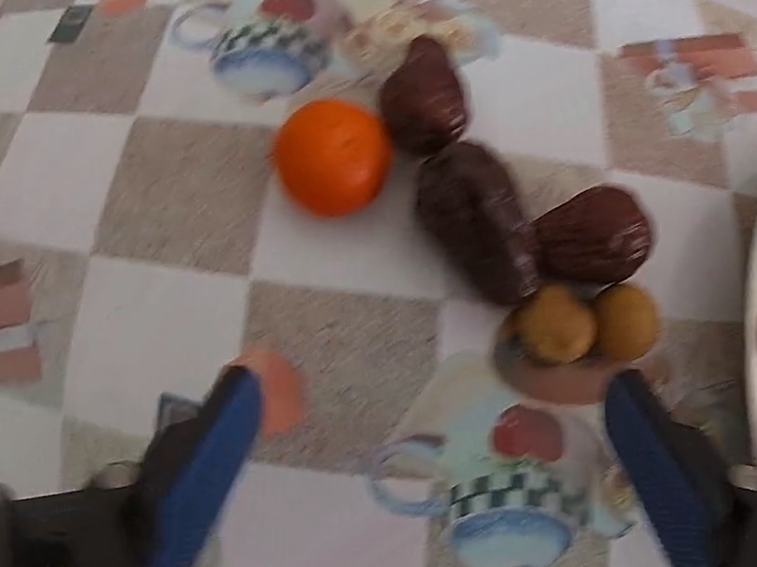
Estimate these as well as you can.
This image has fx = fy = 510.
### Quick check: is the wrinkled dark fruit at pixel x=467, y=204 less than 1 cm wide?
no

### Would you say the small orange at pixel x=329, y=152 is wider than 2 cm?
yes

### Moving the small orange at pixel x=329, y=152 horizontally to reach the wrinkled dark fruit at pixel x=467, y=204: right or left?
right

